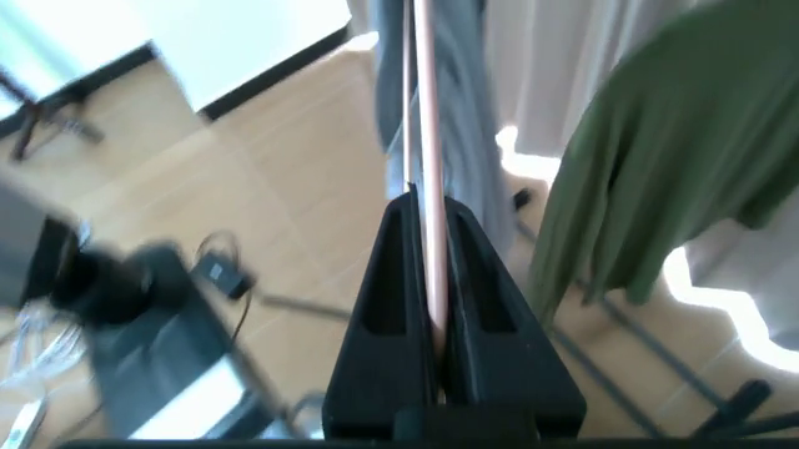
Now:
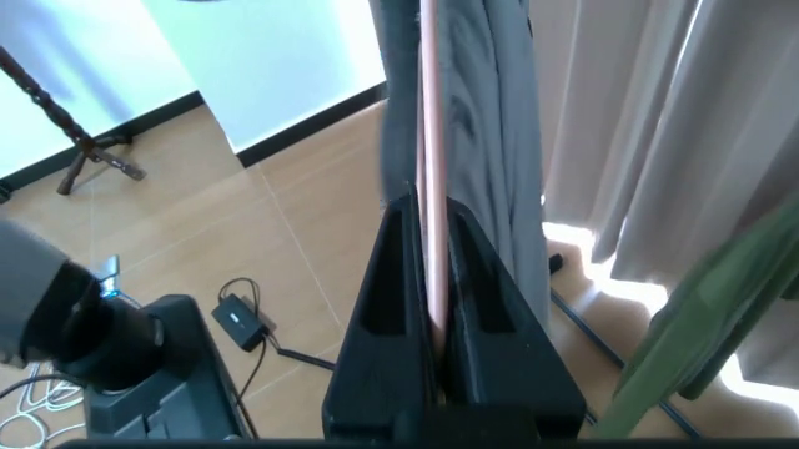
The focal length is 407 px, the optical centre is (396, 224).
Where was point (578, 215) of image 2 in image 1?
[548, 144]
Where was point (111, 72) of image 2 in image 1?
[48, 25]
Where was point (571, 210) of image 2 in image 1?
[540, 140]
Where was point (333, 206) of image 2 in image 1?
[305, 155]
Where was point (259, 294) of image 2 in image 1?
[238, 246]
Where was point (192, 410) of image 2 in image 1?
[188, 339]
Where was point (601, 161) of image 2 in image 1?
[563, 93]
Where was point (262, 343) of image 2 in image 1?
[246, 293]
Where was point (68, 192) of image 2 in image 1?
[22, 158]
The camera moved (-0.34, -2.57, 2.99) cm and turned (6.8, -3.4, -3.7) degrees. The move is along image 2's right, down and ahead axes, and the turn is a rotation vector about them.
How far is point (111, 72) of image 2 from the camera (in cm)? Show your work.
In image 1: (48, 25)
Lens distortion: small
Corrected for the turn = (48, 25) rotated by (-6.8, 3.4, 3.7) degrees = (114, 70)
Parallax in x = 114 - 111 = 3 px, too small to triangulate
Estimated depth ≈ 222.2 cm
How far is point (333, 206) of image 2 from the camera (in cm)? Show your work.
In image 1: (305, 155)
Lens distortion: small
Corrected for the turn = (305, 155) rotated by (-6.8, 3.4, 3.7) degrees = (334, 200)
Parallax in y = 200 - 206 = -6 px, too small to triangulate
Estimated depth ≈ 163.4 cm
